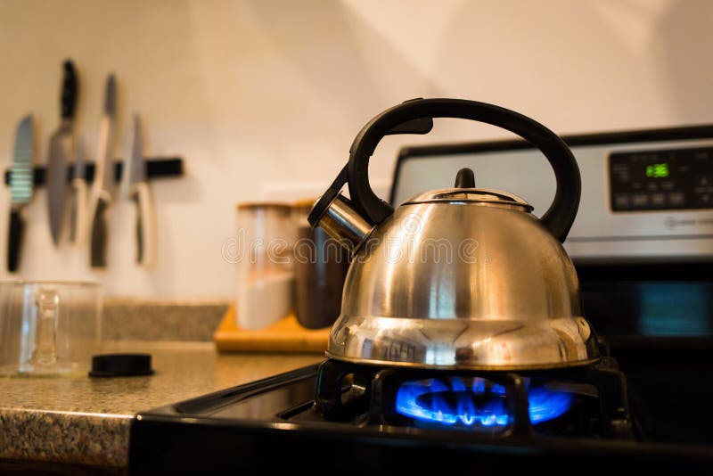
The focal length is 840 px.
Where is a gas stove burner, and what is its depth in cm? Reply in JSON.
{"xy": [474, 402], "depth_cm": 65.8}
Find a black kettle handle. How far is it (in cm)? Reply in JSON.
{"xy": [471, 112], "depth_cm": 75.0}
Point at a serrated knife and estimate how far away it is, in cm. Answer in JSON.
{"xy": [103, 177], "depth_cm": 137.8}
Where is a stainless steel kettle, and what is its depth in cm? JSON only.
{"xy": [455, 259], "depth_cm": 69.1}
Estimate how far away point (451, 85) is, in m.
1.240
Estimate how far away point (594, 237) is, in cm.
100.3
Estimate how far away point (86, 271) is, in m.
1.406
